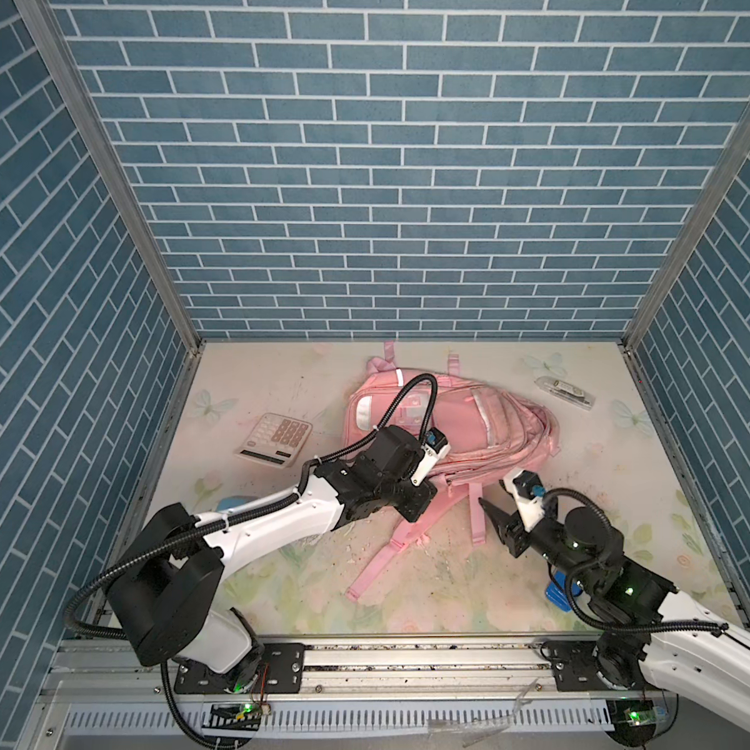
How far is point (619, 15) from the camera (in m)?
0.726
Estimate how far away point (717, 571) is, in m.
0.866
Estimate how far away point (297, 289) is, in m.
1.144
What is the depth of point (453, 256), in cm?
107.0
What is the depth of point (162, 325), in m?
1.135
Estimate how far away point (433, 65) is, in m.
0.777
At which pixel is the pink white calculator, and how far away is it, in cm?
(275, 439), 101.1 cm
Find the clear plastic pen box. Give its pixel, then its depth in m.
(571, 393), 1.114 m
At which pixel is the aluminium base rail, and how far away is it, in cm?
(334, 674), 75.5 cm
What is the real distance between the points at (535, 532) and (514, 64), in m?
0.765
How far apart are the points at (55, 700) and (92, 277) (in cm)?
71.3
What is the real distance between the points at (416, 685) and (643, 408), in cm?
80.0
